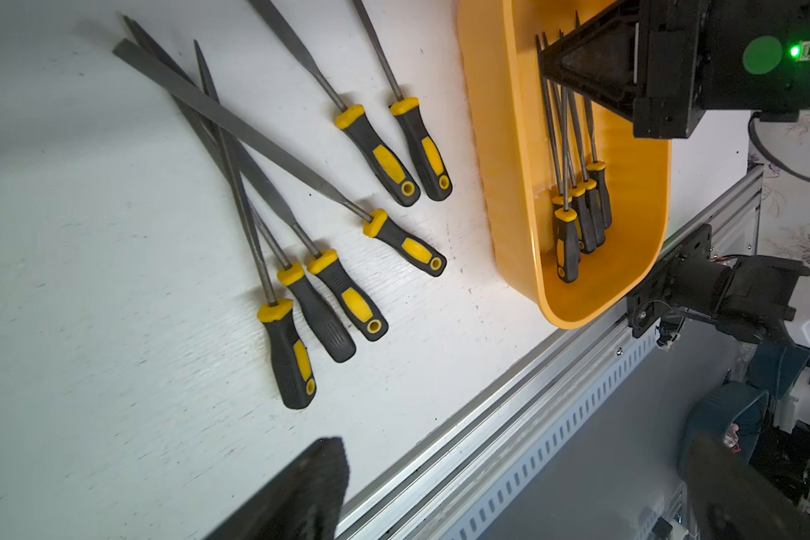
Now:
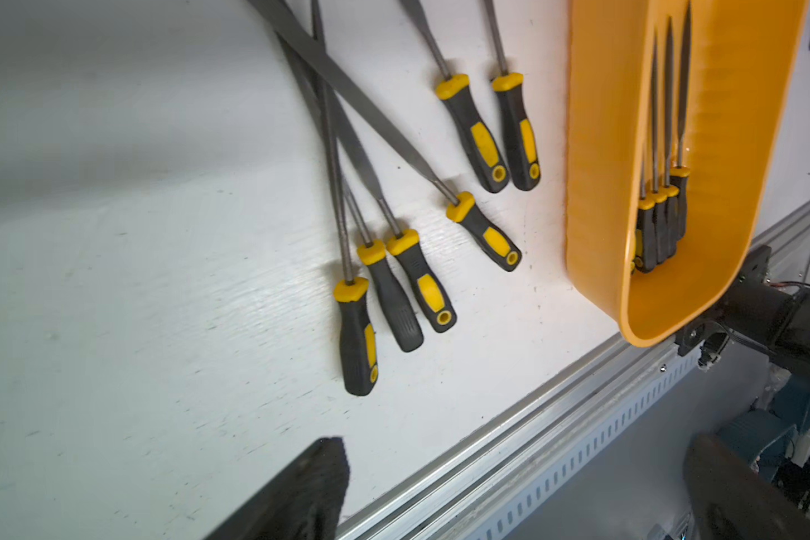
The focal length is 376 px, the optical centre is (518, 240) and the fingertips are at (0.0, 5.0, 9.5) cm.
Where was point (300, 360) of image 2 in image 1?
[237, 382]
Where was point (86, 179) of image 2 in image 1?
[0, 240]
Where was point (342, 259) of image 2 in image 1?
[262, 283]
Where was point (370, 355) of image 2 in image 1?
[303, 369]
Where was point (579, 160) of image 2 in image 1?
[488, 167]
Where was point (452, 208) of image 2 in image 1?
[367, 225]
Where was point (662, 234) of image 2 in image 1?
[587, 224]
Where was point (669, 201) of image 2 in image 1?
[589, 194]
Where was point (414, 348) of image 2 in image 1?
[348, 358]
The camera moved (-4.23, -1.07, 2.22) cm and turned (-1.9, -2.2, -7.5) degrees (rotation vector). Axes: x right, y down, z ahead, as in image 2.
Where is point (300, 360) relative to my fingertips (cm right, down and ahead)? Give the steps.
Same point in image 1: (237, 382)
Lens distortion: small
Corrected for the turn = (237, 382) rotated by (1.9, 2.2, 7.5) degrees = (247, 329)
Disparity in x = 247 − 300 = -53 px
Pixels from centre = 247 − 518 = -271 px
Depth = (focal length × move right − pixels from centre × move ahead) ÷ disparity = (376 × (-4.23) − (-271) × 2.22) ÷ (-53) = (-1590.48 − (-601.62)) ÷ (-53) = -988.86 ÷ (-53) = 18.7 cm
Right of the camera ≈ -10.9 cm
Down from the camera ≈ 5.5 cm
From the fingertips = (right, down, depth) − fingertips = (-10.9, 5.5, 18.7) − (0.0, 5.0, 9.5) = (-10.9, 0.5, 9.2) cm
Between the fingers? no
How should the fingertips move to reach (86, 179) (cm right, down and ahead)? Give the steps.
Same point in image 1: (0, 240)
Lens distortion: small
Corrected for the turn = (0, 240) rotated by (1.9, 2.2, 7.5) degrees = (43, 164)
Disparity in x = 43 − 86 = -43 px
Pixels from centre = 43 − 518 = -475 px
Depth = (focal length × move right − pixels from centre × move ahead) ÷ disparity = (376 × (-4.23) − (-475) × 2.22) ÷ (-43) = (-1590.48 − (-1054.5)) ÷ (-43) = -535.98 ÷ (-43) = 12.5 cm
Right of the camera ≈ -14.5 cm
Down from the camera ≈ -1.9 cm
From the fingertips = (right, down, depth) − fingertips = (-14.5, -1.9, 12.5) − (0.0, 5.0, 9.5) = (-14.5, -6.9, 3.0) cm
Between the fingers? no
